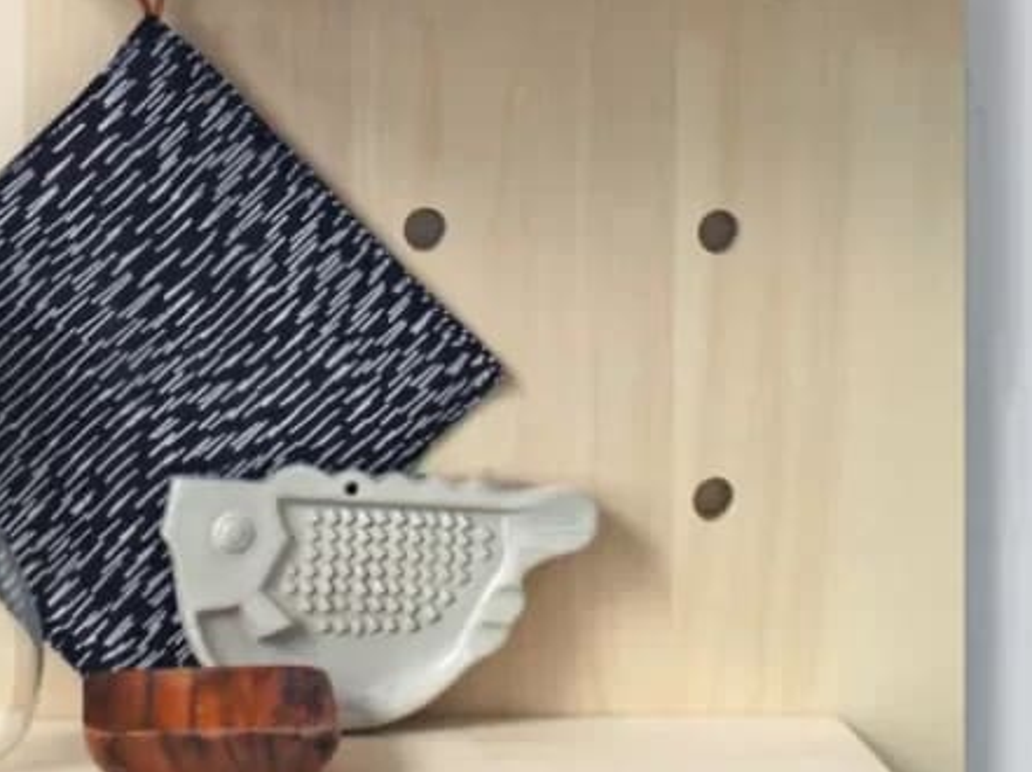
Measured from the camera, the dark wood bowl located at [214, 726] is 176.6 cm away.
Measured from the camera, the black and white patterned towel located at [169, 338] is 184.4 cm away.
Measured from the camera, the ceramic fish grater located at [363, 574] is 181.2 cm away.
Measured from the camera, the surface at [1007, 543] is 187.9 cm away.
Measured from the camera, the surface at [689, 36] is 186.0 cm away.
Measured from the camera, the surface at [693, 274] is 185.5 cm away.
